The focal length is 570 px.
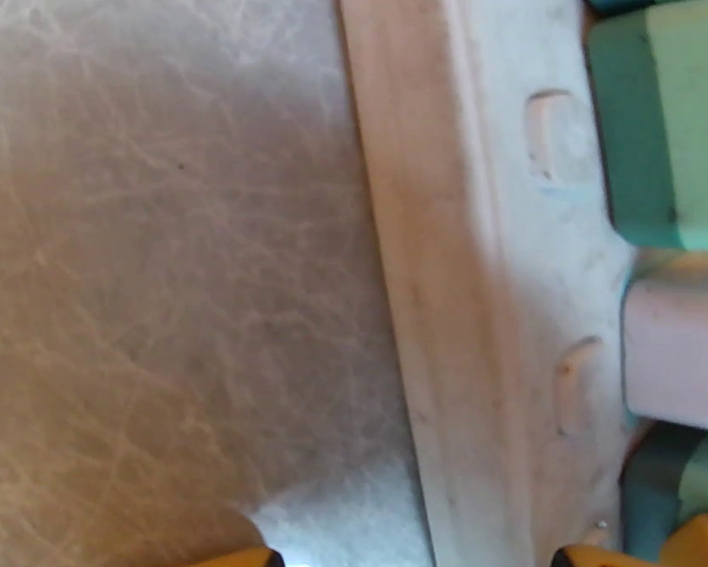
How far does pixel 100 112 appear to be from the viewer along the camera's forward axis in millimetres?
72

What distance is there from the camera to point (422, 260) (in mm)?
91

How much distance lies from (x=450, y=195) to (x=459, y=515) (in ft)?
0.20

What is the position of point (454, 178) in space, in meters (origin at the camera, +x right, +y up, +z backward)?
(0.014, 0.015, -0.080)

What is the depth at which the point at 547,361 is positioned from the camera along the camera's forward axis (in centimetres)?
8.8

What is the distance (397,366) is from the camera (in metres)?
0.11

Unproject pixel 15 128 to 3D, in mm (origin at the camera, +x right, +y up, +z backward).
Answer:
(-48, 21, -65)

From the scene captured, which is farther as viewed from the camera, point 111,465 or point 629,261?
point 629,261

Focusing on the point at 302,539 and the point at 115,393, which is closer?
the point at 115,393

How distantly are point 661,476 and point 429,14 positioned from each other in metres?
0.10

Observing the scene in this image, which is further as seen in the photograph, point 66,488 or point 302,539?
point 302,539

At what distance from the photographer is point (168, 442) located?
0.270 ft

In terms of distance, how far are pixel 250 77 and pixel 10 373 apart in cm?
5.8

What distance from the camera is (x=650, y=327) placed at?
3.70 inches

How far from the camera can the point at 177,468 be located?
8.3cm

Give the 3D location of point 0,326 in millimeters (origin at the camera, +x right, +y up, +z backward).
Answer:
(-50, -6, -67)

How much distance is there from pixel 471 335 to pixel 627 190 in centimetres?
3.7

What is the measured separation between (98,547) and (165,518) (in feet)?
0.04

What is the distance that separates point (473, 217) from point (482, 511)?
5.6 centimetres

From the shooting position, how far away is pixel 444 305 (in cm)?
9.0

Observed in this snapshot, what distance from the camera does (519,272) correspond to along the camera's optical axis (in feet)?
0.27
